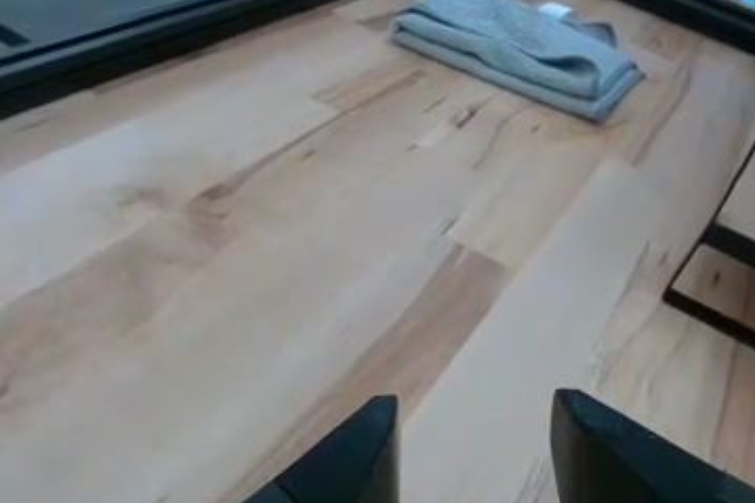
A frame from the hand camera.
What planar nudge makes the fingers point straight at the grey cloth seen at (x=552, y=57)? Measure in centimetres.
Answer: 8.3 centimeters to the right; 5.5 centimeters up
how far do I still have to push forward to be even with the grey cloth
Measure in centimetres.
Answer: Approximately 38.8 centimeters
